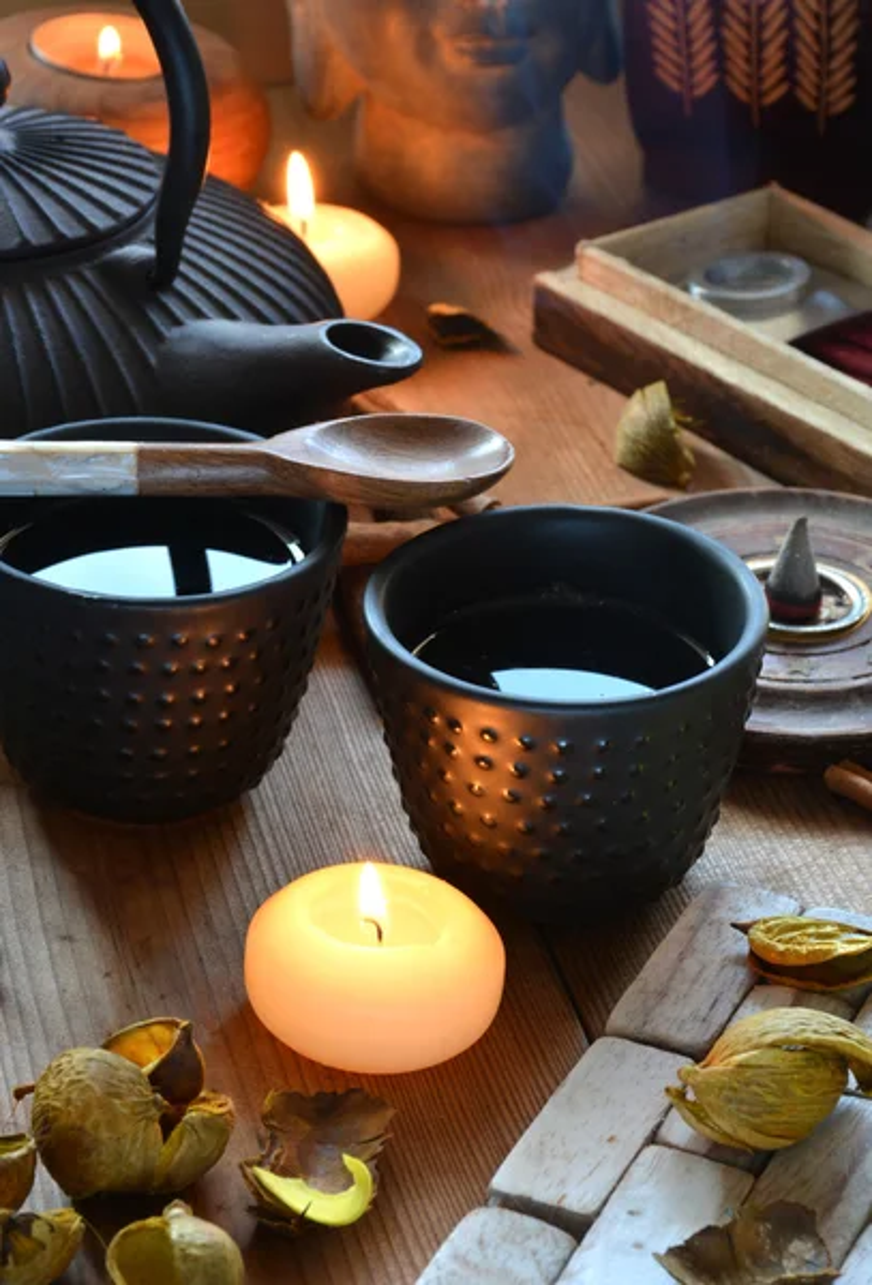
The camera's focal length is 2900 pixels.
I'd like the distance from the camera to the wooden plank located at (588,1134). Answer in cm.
51.8 cm.
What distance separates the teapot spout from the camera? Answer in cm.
About 64.4 cm from the camera.
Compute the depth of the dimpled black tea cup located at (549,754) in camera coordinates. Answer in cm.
It's 53.4 cm away.
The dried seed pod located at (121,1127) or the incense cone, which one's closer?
The dried seed pod, by the look of it.
